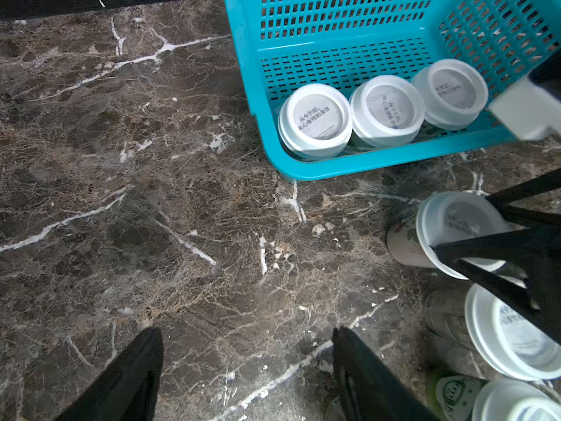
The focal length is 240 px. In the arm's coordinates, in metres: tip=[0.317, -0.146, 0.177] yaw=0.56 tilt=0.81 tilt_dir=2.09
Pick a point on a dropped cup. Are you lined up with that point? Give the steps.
Dropped cup: at (455, 216)
Where the gripper would land, going straight down: (239, 309)
Error right in the picture ≈ 0.181 m
Error up in the picture ≈ 0.073 m
Picture right, in the arm's axes = (cos(yaw), sin(yaw)) = (cos(0.56), sin(0.56)) = (0.847, 0.531)
Picture up, in the arm's axes = (-sin(yaw), cos(yaw)) = (-0.531, 0.847)
Move = error right × picture right + error up × picture up = 0.181 × (0.847, 0.531) + 0.073 × (-0.531, 0.847) = (0.115, 0.158) m
New position = tip + move = (0.317, -0.146) + (0.115, 0.158) = (0.432, 0.012) m
Length of the move = √(0.115² + 0.158²) = 0.195 m
Lined up (within 0.02 m)? 0.195 ≥ 0.02, so no
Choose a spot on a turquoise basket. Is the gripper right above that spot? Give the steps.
Turquoise basket: at (338, 42)
Where the gripper would land, going straight down: (239, 309)
Error right in the picture ≈ 0.143 m
Error up in the picture ≈ 0.342 m
Picture right, in the arm's axes = (cos(yaw), sin(yaw)) = (cos(0.56), sin(0.56)) = (0.847, 0.531)
Picture up, in the arm's axes = (-sin(yaw), cos(yaw)) = (-0.531, 0.847)
Move = error right × picture right + error up × picture up = 0.143 × (0.847, 0.531) + 0.342 × (-0.531, 0.847) = (-0.060, 0.366) m
New position = tip + move = (0.317, -0.146) + (-0.060, 0.366) = (0.257, 0.220) m
Length of the move = √((-0.060)² + 0.366²) = 0.371 m
Lined up (within 0.02 m)? 0.371 ≥ 0.02, so no
